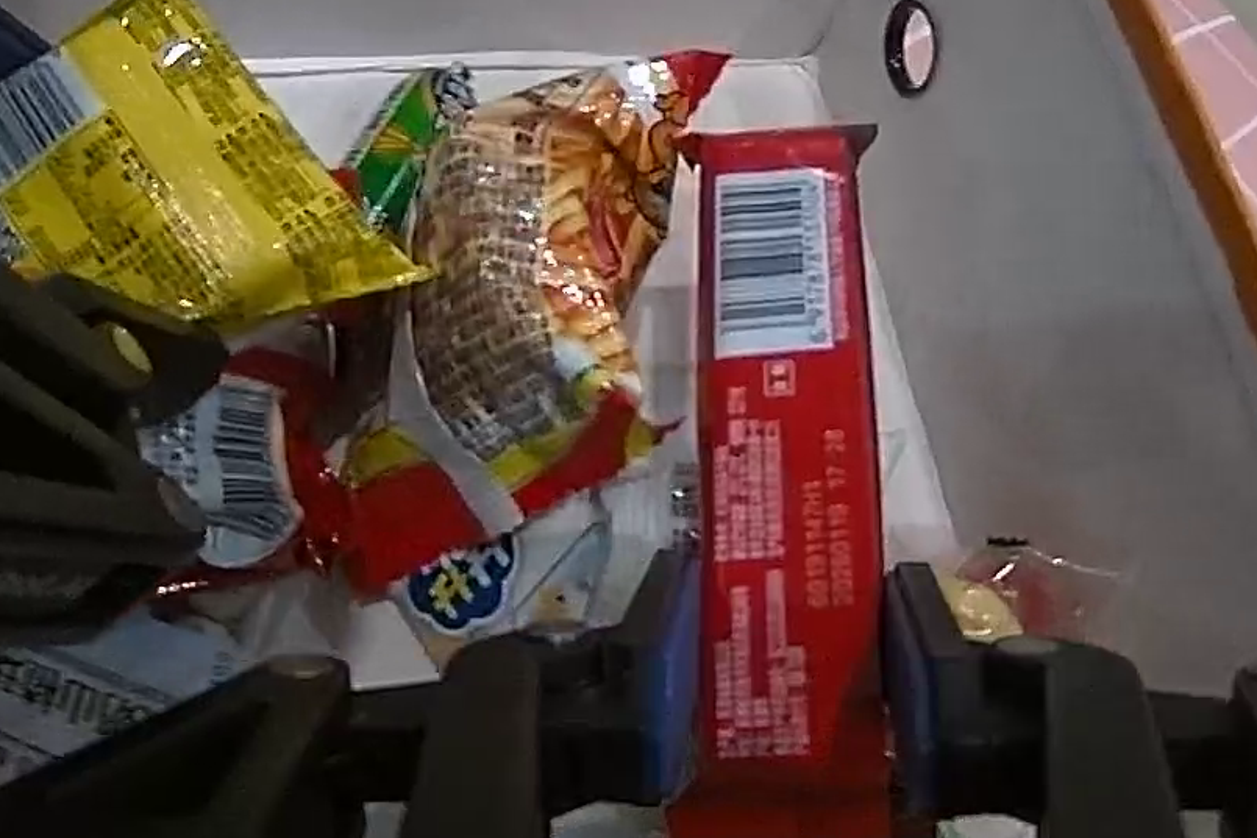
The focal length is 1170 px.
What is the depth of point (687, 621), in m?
0.12
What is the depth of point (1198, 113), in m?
0.18
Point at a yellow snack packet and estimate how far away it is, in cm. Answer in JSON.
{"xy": [131, 159], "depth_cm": 15.6}
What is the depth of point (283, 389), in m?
0.19
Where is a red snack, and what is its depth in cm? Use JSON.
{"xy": [792, 470], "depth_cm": 14.6}
